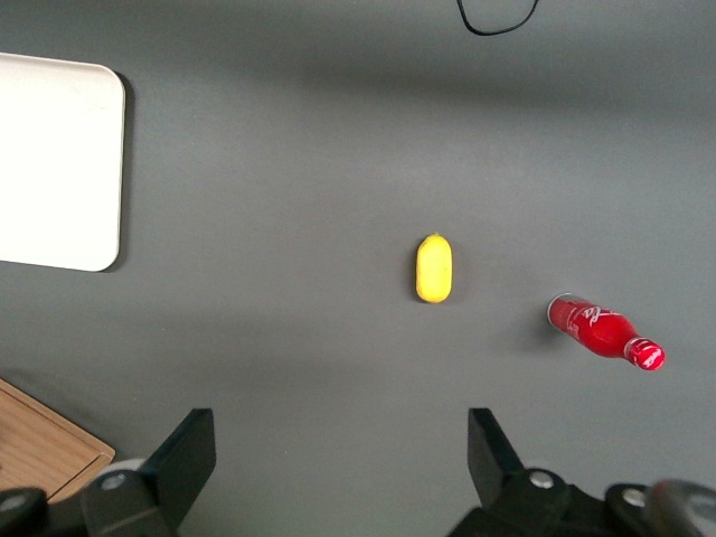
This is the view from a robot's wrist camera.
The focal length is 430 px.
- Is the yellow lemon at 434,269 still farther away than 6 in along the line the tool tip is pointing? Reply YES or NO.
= YES.
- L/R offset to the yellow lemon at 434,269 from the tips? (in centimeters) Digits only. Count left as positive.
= -9.5
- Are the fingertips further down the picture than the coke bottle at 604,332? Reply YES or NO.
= YES.
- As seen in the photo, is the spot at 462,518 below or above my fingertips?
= Below.
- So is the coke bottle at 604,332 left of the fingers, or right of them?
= right
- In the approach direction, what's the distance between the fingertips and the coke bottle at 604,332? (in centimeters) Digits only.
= 30.0
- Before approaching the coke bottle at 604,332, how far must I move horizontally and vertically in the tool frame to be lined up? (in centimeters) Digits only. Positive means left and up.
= [-26.6, -5.4]
